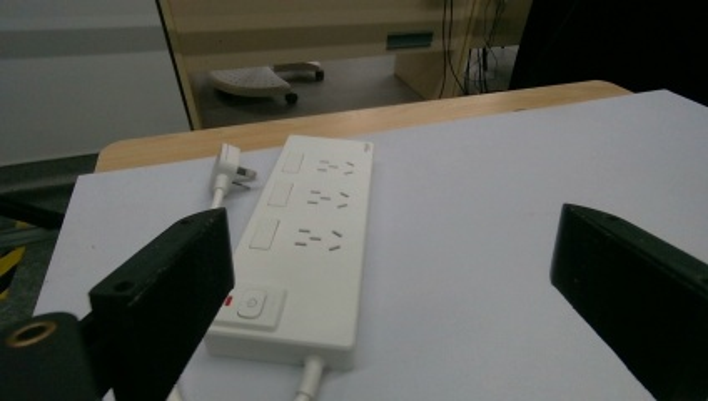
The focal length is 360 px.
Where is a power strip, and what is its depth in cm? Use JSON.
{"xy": [286, 319], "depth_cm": 20.6}
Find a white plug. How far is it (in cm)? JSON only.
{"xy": [229, 174], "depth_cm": 30.8}
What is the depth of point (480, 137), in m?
0.424
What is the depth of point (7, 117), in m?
1.166
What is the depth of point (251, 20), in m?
1.270
